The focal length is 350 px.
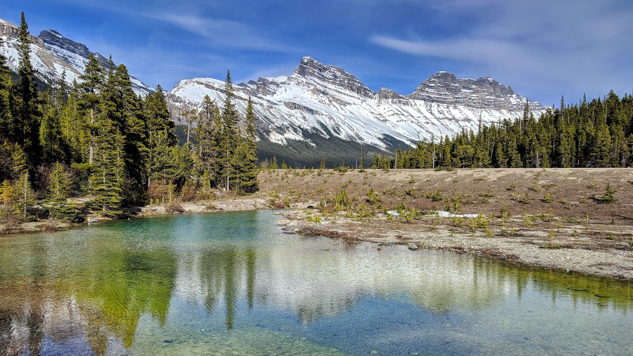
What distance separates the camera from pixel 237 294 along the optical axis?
19826 millimetres

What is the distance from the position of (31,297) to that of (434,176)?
72.1 metres

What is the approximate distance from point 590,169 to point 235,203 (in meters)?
67.8

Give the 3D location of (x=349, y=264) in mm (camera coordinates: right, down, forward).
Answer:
(2488, 6572, 26519)

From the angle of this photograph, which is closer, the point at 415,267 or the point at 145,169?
the point at 415,267

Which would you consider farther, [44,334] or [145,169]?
[145,169]

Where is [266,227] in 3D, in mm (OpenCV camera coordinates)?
(-6611, 6566, 46470)

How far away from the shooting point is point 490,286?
2099cm

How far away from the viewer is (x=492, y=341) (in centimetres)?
1398

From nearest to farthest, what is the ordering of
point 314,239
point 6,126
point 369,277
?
1. point 369,277
2. point 314,239
3. point 6,126

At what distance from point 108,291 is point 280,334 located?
11.4 meters

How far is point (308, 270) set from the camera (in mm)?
24914

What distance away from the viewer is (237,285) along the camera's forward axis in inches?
849

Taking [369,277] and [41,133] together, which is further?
[41,133]

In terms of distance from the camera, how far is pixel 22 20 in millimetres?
55943

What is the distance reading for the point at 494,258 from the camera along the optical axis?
27691 millimetres

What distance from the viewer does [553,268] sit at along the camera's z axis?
24.3 m

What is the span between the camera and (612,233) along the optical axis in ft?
116

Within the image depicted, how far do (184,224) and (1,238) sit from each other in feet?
60.7

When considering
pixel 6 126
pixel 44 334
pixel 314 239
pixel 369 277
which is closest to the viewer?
pixel 44 334

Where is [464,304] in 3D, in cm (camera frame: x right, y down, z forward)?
(773, 661, 1828)

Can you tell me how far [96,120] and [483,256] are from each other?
59.9 m

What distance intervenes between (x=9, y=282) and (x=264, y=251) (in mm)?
17300
